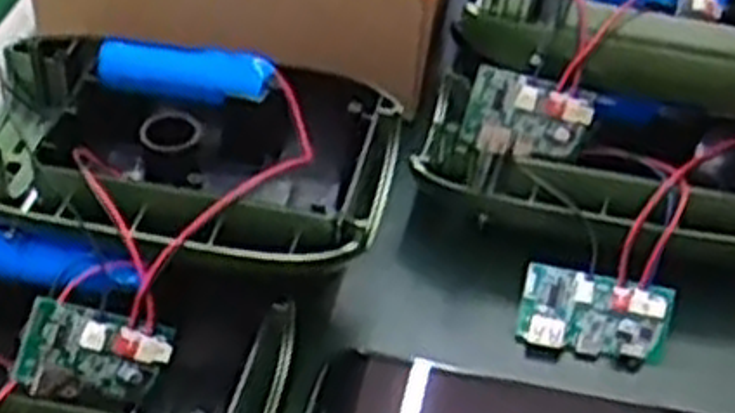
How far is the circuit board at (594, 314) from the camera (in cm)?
44.8
